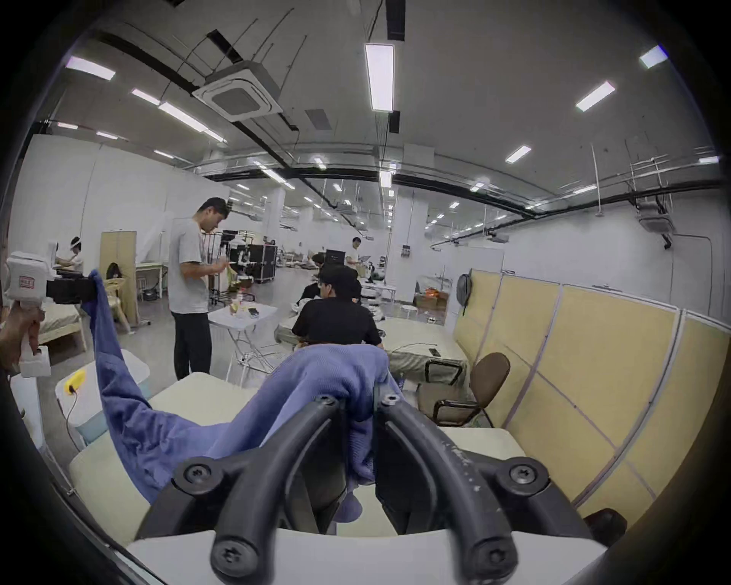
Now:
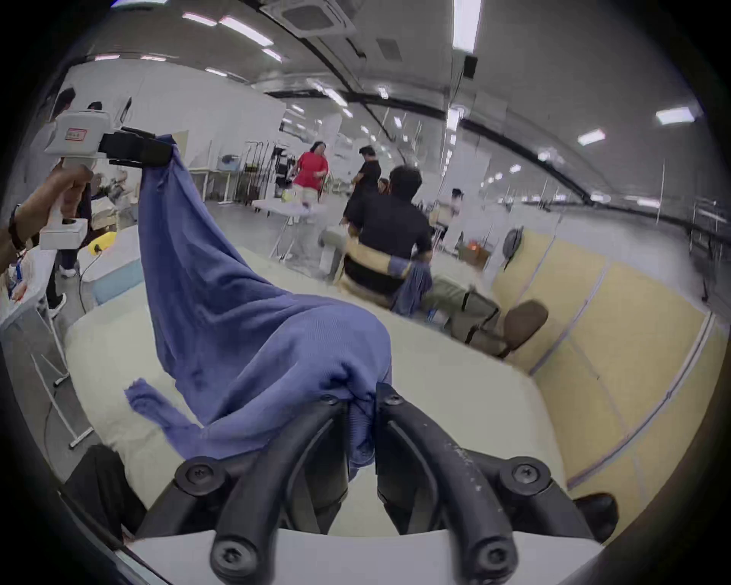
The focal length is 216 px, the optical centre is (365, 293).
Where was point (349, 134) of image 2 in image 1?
[294, 205]
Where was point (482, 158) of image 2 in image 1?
[421, 206]
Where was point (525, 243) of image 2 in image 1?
[477, 285]
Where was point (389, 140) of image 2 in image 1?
[332, 207]
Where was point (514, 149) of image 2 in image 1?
[448, 190]
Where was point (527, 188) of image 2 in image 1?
[469, 219]
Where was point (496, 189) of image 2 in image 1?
[441, 227]
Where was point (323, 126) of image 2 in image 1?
[269, 202]
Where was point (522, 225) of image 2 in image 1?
[470, 267]
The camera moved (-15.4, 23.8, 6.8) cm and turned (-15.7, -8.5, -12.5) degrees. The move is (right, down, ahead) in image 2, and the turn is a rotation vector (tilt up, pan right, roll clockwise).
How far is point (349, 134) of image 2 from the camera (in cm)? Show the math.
In image 1: (294, 205)
Lens distortion: too large to triangulate
Depth ≈ 638.9 cm
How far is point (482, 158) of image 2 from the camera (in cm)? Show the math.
In image 1: (421, 206)
Lens distortion: too large to triangulate
Depth ≈ 488.6 cm
